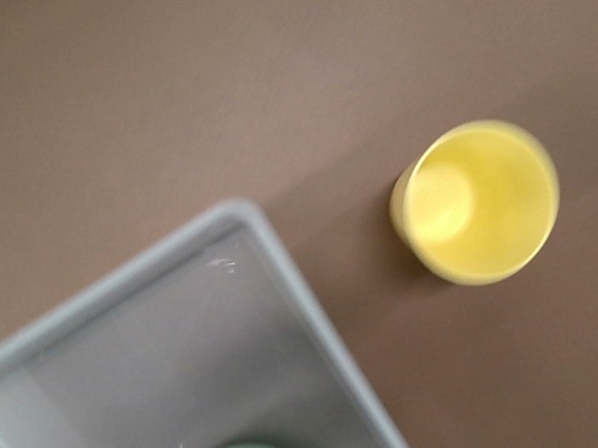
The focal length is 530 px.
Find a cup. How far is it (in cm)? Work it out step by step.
Pixel: (475, 204)
Opposite edges: (429, 149), (532, 256)
Size in pixels = √((532 − 429)² + (256 − 149)²) = 149 px
True size ≈ 8.7 cm
Distance = focal length × true size / size in pixels = 530 × 8.7 / 149 = 30.9 cm
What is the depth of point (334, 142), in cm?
32.7
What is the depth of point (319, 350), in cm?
34.4
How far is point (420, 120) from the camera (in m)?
0.330
